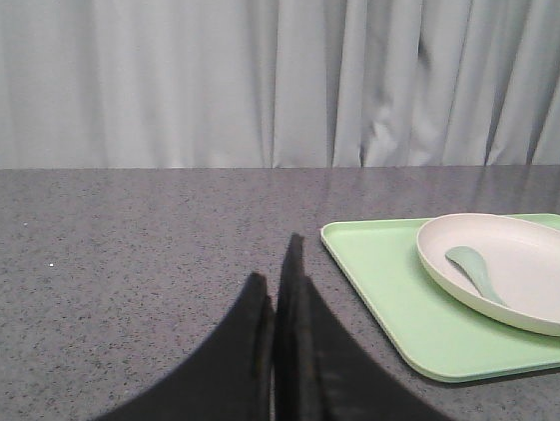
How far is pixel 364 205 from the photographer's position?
71.1 centimetres

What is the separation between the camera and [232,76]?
751 millimetres

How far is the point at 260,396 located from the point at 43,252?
51.5cm

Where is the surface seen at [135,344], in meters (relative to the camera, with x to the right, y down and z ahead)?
(-0.117, 0.108, 0.403)

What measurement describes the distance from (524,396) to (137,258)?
380 mm

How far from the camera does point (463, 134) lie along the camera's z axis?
0.91m

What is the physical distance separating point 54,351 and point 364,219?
1.349ft

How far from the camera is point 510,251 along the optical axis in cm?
58.9

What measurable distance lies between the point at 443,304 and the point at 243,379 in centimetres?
45.2

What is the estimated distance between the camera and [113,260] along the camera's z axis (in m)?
0.52

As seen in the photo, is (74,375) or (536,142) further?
(536,142)

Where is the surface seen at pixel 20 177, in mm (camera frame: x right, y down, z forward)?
(-367, -47, 700)

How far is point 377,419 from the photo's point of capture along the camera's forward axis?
0.199 feet

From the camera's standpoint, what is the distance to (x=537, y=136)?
958 millimetres

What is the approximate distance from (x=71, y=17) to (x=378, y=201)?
0.50 metres

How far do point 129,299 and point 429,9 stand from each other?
2.173ft

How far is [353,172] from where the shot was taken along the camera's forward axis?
84.2cm

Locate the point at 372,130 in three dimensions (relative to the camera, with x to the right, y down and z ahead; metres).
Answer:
(0.165, -0.142, 0.865)

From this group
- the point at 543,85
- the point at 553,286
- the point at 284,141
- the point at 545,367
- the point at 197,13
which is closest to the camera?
the point at 545,367

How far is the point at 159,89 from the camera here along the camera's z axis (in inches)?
28.89

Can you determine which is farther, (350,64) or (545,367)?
(350,64)

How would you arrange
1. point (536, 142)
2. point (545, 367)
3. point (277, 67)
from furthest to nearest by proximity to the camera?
1. point (536, 142)
2. point (277, 67)
3. point (545, 367)

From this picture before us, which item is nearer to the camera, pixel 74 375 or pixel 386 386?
pixel 386 386
